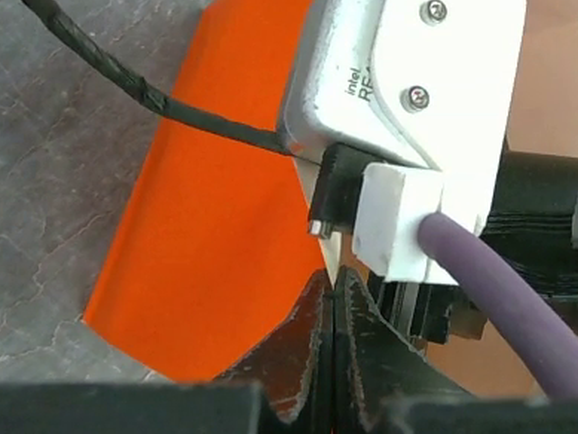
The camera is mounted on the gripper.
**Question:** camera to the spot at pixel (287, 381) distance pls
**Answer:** 80 millimeters from the camera.

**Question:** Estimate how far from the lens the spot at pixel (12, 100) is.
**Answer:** Looks like 328 millimeters.

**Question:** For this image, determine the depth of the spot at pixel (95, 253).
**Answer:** The spot at pixel (95, 253) sits about 348 millimeters away.

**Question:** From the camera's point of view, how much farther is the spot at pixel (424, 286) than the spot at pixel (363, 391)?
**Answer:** About 84 millimeters.

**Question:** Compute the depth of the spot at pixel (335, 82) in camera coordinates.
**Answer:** 115 millimeters from the camera.

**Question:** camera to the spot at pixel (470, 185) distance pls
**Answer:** The camera is 112 millimeters from the spot at pixel (470, 185).

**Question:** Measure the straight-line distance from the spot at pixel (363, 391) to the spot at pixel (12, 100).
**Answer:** Close to 311 millimeters.

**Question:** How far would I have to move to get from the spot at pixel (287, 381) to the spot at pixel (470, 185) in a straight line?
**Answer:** approx 56 millimeters

